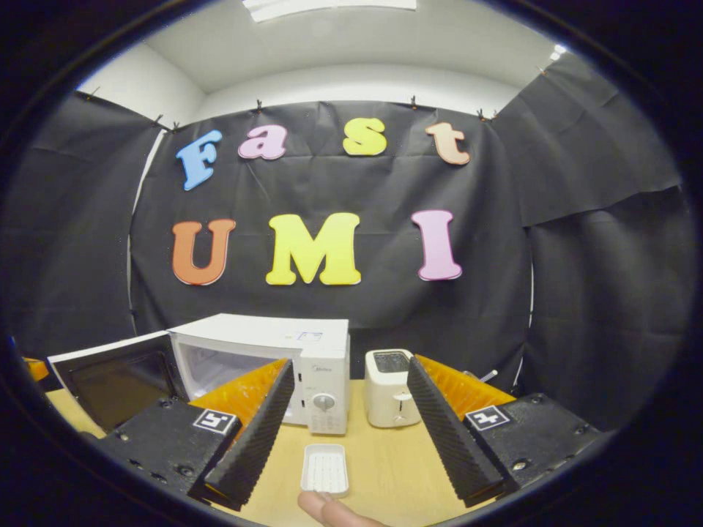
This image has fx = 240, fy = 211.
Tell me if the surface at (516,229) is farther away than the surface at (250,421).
yes
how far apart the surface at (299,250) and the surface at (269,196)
The distance is about 29.6 cm.
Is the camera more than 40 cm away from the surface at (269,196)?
yes
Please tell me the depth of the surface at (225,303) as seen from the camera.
I'd estimate 81.7 cm.
